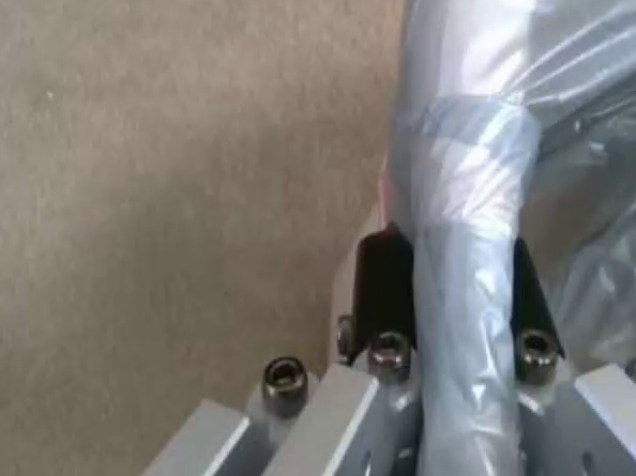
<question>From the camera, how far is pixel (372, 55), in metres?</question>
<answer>0.429</answer>
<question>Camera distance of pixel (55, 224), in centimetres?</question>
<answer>35.1</answer>
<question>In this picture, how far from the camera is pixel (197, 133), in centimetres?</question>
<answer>38.3</answer>
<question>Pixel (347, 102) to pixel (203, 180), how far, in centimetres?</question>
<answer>11.8</answer>
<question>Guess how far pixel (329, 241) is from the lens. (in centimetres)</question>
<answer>38.1</answer>
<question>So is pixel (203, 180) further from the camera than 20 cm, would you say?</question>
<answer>Yes.</answer>
